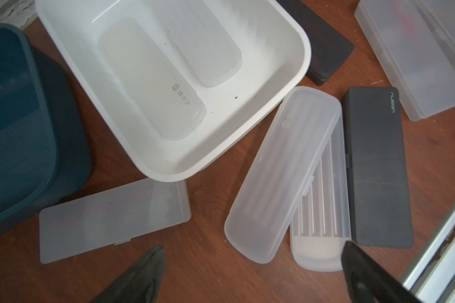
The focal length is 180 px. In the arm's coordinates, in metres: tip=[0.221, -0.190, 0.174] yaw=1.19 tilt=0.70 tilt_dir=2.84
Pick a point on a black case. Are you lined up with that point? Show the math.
Black case: pixel (376, 171)
Spot straight below the gripper: (262, 212)
Gap right in the image ≈ 0.149 m
Gap up in the image ≈ 0.049 m
Image right, in the arm's axes = (cos(yaw), sin(yaw)) = (cos(1.19), sin(1.19)) = (0.372, 0.928)
Image up, in the arm's axes = (-sin(yaw), cos(yaw)) = (-0.928, 0.372)
Move = gap right × image right + gap up × image up = 0.149 × (0.372, 0.928) + 0.049 × (-0.928, 0.372) = (0.010, 0.157) m
New position = tip + move = (0.221, -0.190) + (0.010, 0.157) = (0.231, -0.033) m
Distance to move = √(0.010² + 0.157²) = 0.157 m
Lined up (within 0.02 m)? 0.157 ≥ 0.02, so no
